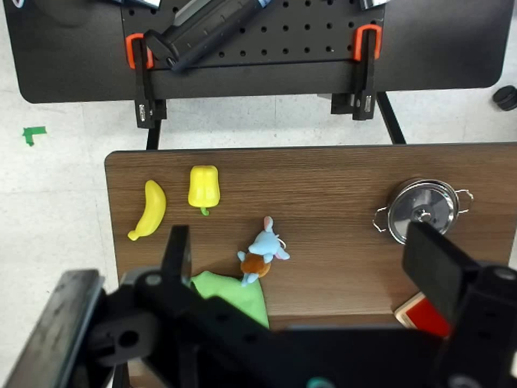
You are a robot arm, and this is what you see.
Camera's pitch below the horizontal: 67 deg
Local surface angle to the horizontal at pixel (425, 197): 27 deg
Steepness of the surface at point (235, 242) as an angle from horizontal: 0 deg
